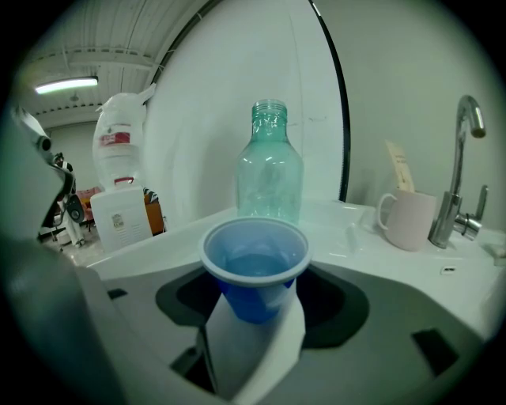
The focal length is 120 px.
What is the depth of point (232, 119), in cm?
38.0
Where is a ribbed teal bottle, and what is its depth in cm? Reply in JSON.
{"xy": [270, 170], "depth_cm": 18.2}
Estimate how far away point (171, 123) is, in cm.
72.9
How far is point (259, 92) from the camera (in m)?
0.297
